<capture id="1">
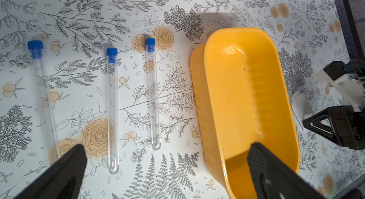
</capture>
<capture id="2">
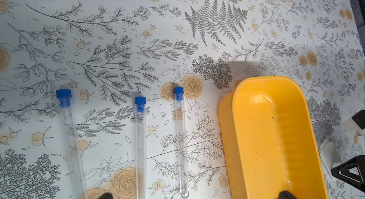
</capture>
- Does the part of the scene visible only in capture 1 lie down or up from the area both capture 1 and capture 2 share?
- down
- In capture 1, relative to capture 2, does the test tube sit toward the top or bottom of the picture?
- top
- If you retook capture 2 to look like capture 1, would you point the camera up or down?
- down
